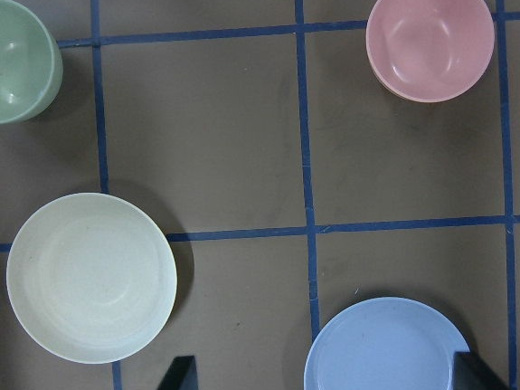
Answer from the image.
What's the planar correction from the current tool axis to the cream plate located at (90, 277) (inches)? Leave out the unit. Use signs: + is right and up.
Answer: -10.1, -2.2
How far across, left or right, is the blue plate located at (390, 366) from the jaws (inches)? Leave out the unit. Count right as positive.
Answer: 4.1
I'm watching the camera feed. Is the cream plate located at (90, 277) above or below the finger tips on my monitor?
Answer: Above
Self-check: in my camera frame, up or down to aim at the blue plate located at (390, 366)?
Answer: down
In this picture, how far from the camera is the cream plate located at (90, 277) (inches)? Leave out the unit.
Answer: 19.9
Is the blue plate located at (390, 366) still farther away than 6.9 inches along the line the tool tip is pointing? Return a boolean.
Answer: True
